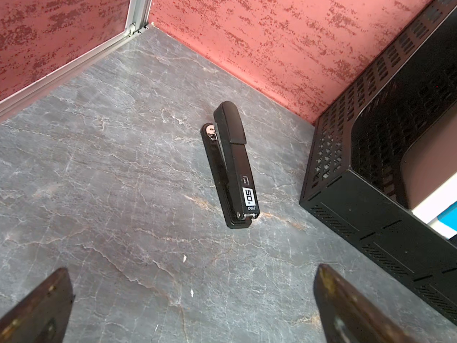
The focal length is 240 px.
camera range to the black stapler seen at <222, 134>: 12.4 inches.
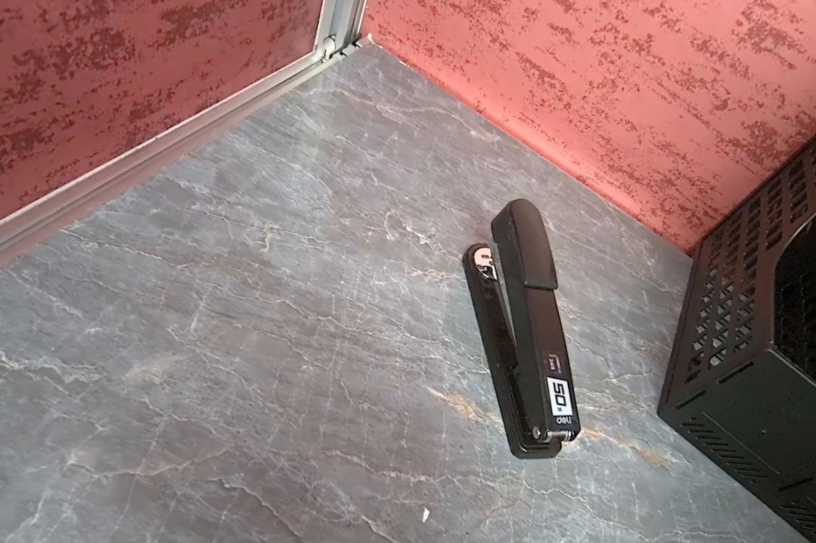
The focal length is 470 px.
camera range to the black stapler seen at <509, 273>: 11.5 inches.
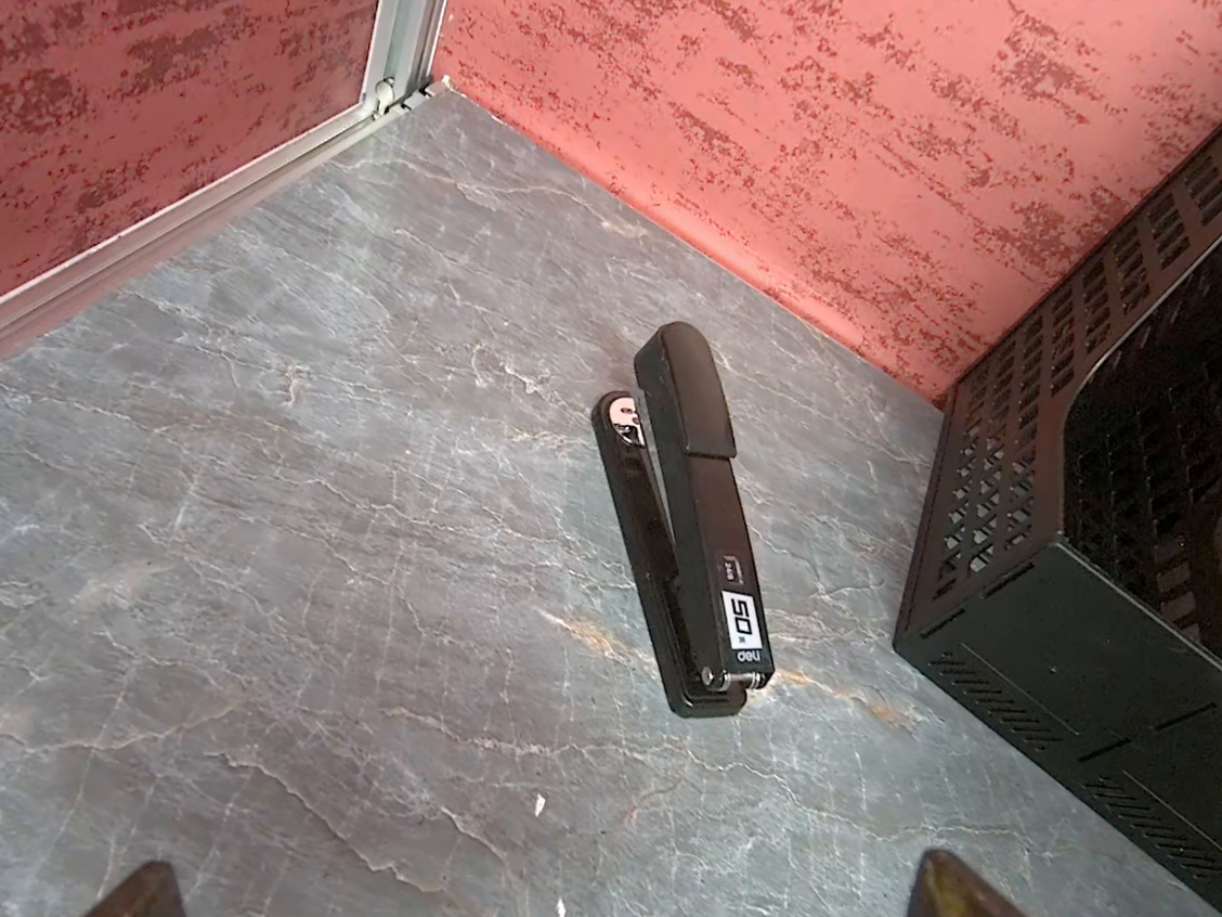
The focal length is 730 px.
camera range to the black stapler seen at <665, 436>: 11.8 inches.
